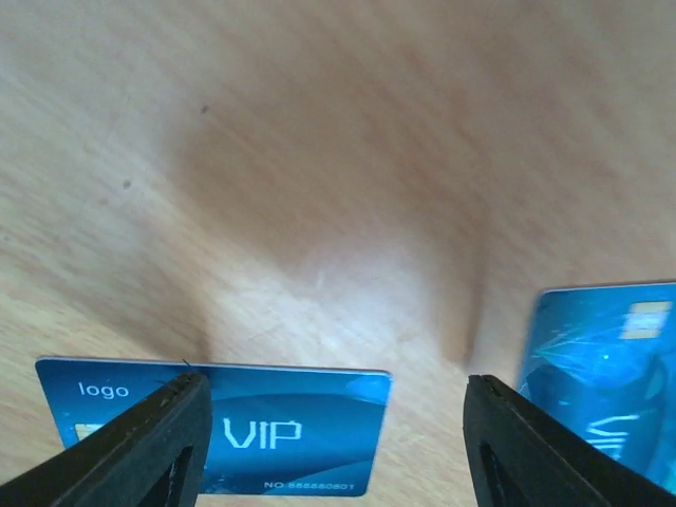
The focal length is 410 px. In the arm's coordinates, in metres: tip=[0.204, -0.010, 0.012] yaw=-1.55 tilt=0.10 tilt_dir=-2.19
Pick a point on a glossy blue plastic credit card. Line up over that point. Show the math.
Glossy blue plastic credit card: pixel (297, 430)
Going straight down, the gripper lands at: (335, 374)
Error right in the picture ≈ -0.010 m
Error up in the picture ≈ -0.021 m
Picture right, in the arm's axes = (cos(yaw), sin(yaw)) = (cos(-1.55), sin(-1.55)) = (0.021, -1.000)
Picture up, in the arm's axes = (-sin(yaw), cos(yaw)) = (1.000, 0.021)
Move = error right · picture right + error up · picture up = -0.010 · (0.021, -1.000) + (-0.021) · (1.000, 0.021) = (-0.021, 0.010) m
New position = tip + move = (0.204, -0.010) + (-0.021, 0.010) = (0.183, 0.000) m
Length of the move = √((-0.021)² + 0.010²) = 0.023 m
Lined up already (within 0.02 m)? 0.023 ≥ 0.02, so no
